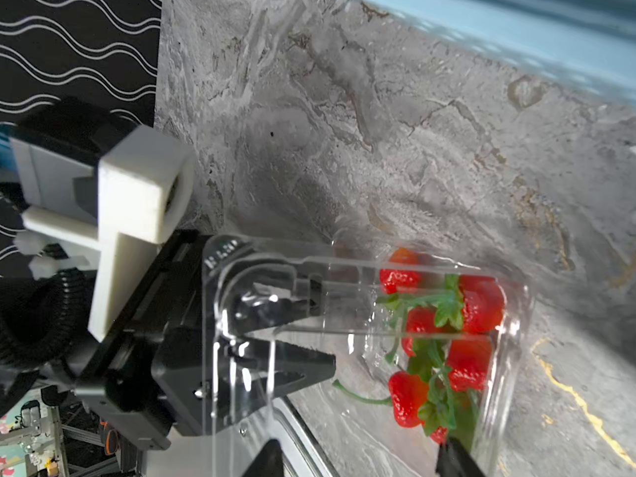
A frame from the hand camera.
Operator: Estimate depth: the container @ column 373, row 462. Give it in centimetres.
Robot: It's about 21.5cm away.
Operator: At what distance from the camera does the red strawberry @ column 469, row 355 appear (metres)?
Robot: The red strawberry @ column 469, row 355 sits about 0.145m away.
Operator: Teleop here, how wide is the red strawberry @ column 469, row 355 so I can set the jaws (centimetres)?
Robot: Somewhere near 1.8cm.
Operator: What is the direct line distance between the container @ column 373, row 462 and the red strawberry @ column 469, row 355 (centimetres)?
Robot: About 11.5cm apart.
